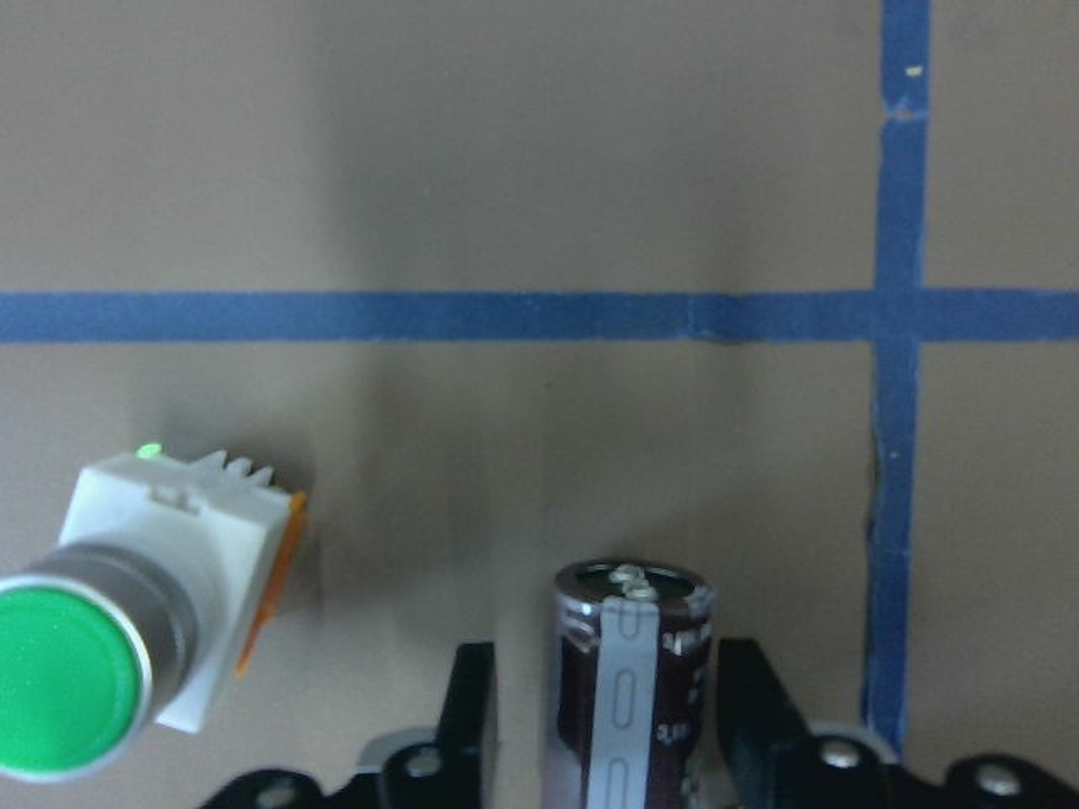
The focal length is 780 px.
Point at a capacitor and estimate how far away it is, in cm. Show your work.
Position in the image: (631, 616)
Edge pixels: (551, 682), (703, 689)
Apparent size = √((703 − 551)² + (689 − 682)²) = 152 px
Real size ≈ 2.7 cm
Distance = focal length × real size ÷ apparent size = 780 × 2.7 ÷ 152 = 13.9 cm
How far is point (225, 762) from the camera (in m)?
0.161
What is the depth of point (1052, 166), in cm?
15.8
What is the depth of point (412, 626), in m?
0.160
